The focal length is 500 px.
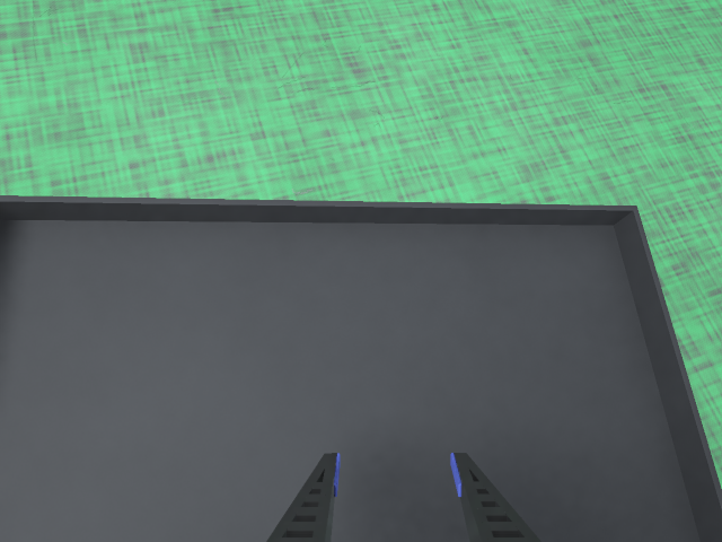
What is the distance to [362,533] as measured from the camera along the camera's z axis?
0.661ft

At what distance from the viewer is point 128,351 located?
0.21m

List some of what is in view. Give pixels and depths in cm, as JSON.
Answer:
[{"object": "tray", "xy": [349, 352], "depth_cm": 22.8}]

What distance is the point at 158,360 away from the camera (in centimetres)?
21.4

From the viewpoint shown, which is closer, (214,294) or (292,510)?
(292,510)

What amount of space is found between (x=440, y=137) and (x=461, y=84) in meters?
0.04

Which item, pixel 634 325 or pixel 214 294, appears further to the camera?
pixel 634 325

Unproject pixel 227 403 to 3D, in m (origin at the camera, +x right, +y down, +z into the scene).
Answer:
(-0.057, 0.056, 0.212)

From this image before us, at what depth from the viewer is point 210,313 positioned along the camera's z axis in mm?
225

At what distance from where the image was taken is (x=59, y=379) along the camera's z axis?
0.20m

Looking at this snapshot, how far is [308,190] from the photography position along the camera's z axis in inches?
10.19

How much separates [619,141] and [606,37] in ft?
0.28

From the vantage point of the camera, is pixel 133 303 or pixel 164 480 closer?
pixel 164 480

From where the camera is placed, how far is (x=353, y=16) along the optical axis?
1.012 feet

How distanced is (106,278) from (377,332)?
0.12m

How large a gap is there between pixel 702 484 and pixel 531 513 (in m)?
0.08

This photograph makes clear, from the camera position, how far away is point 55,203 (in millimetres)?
216

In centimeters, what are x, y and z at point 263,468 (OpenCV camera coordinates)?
(-4.0, 8.1, 20.5)
